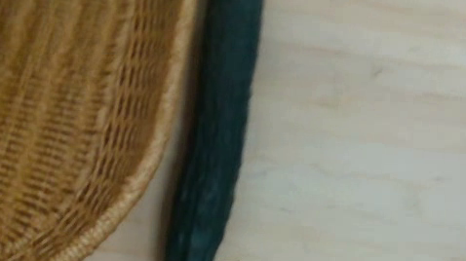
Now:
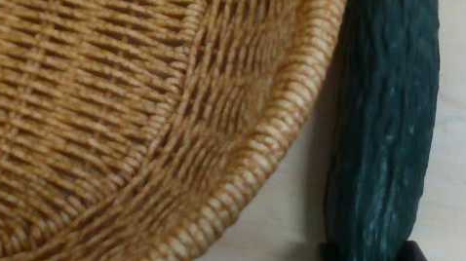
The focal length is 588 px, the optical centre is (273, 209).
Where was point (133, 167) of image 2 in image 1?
[66, 208]
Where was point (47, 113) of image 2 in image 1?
[11, 178]
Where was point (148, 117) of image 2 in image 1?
[75, 178]
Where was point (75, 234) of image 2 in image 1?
[31, 249]
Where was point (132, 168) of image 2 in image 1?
[65, 209]
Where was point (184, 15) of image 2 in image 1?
[96, 115]
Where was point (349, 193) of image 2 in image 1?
[192, 214]
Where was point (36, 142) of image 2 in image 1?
[5, 196]
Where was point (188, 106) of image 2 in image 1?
[99, 170]
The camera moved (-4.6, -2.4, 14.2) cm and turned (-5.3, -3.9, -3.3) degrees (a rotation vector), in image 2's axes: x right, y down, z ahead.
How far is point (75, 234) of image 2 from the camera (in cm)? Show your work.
Same point in image 1: (31, 249)
Lens distortion: small
Corrected for the turn = (31, 249) rotated by (5.3, 3.9, 3.3) degrees = (77, 182)
Disparity in y = 182 - 234 = -52 px
Pixels from centre = 182 - 209 = -27 px
Depth = (focal length * move down - pixels from centre * move ahead) / disparity = (588 * (-2.4) - (-27) * 14.2) / (-52) = (-1411.2 - (-383.4)) / (-52) = -1027.8 / (-52) = 19.8 cm
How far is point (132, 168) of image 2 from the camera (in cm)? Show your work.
Same point in image 1: (65, 209)
Lens distortion: small
Corrected for the turn = (65, 209) rotated by (5.3, 3.9, 3.3) degrees = (110, 144)
Disparity in y = 144 - 168 = -24 px
Pixels from centre = 144 - 209 = -65 px
Depth = (focal length * move down - pixels from centre * move ahead) / disparity = (588 * (-2.4) - (-65) * 14.2) / (-24) = (-1411.2 - (-923)) / (-24) = -488.2 / (-24) = 20.3 cm
